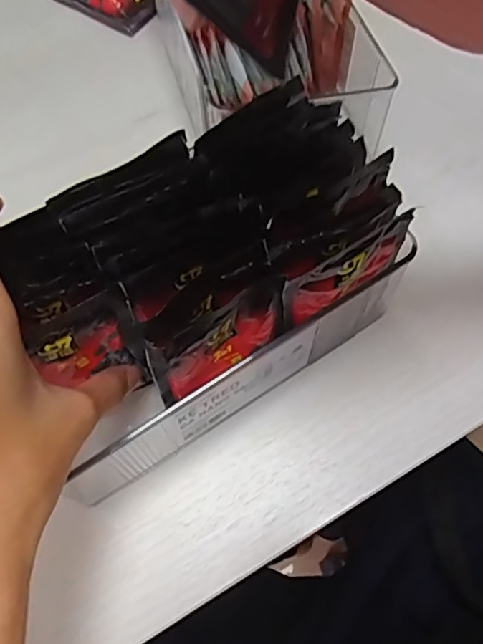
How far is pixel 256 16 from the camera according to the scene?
13.6 cm

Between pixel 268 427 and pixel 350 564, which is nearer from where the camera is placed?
pixel 268 427

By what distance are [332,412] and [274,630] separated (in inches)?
10.50

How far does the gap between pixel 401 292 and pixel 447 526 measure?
0.878ft

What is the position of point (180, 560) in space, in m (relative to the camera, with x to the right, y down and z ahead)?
(-0.030, 0.120, 0.272)

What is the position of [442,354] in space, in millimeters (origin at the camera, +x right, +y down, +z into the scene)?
(116, 19, 321)

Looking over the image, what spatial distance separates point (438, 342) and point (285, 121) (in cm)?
15.5

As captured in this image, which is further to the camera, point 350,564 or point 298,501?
point 350,564

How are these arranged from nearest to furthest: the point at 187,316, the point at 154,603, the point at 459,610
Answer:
the point at 187,316 → the point at 154,603 → the point at 459,610

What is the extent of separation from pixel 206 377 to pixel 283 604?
1.044 feet

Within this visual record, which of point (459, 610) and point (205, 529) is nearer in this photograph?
point (205, 529)

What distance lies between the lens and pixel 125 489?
287 mm

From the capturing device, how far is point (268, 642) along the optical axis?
459 millimetres

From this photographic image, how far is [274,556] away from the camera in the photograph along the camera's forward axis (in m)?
0.274

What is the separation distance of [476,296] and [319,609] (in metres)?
0.307

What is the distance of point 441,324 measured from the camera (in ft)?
1.079

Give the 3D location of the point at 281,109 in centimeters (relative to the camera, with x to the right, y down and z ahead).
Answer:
(1.9, -10.1, 26.7)

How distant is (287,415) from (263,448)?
0.077ft

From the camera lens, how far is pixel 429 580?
465mm

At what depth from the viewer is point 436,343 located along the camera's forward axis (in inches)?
12.76

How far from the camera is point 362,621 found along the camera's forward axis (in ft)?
1.514

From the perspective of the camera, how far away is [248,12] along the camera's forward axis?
13.4 centimetres

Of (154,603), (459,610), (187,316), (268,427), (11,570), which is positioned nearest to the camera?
(11,570)
